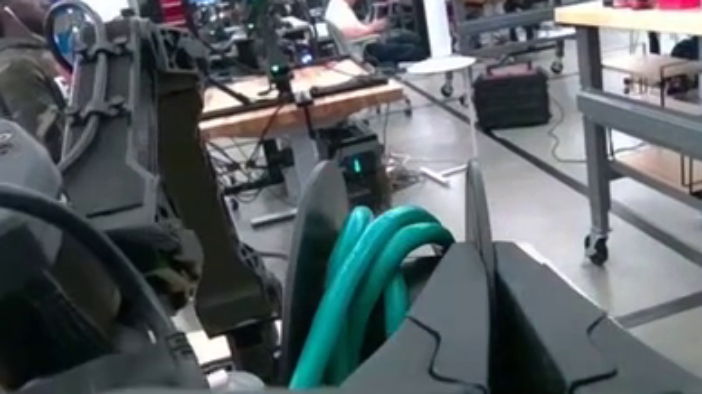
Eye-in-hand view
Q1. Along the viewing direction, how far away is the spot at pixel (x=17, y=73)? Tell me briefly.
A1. Roughly 235 cm.

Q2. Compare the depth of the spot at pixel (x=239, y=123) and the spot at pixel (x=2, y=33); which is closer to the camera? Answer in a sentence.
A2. Pretty sure it's the spot at pixel (x=239, y=123).

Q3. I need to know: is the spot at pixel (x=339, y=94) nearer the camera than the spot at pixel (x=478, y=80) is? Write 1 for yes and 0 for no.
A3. 1

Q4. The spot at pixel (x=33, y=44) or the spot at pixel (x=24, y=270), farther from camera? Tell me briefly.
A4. the spot at pixel (x=33, y=44)

